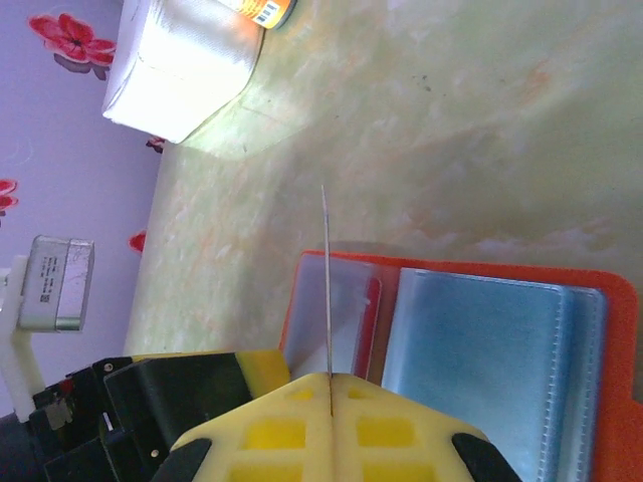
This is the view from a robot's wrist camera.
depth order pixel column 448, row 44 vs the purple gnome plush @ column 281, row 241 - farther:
Not in frame.
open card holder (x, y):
column 613, row 301
